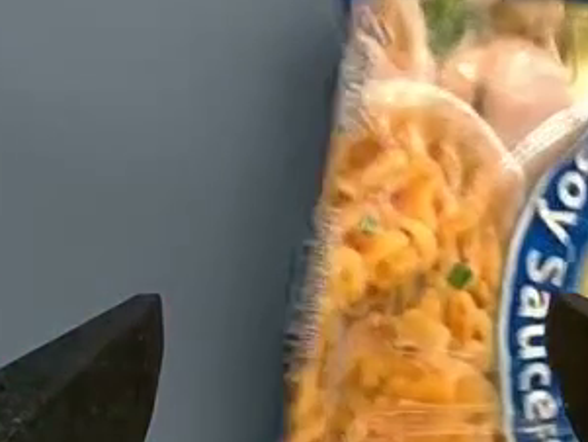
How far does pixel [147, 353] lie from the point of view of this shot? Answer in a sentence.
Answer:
Measured from the camera, pixel [147, 353] is 98mm away.
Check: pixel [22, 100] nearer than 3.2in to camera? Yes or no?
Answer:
no
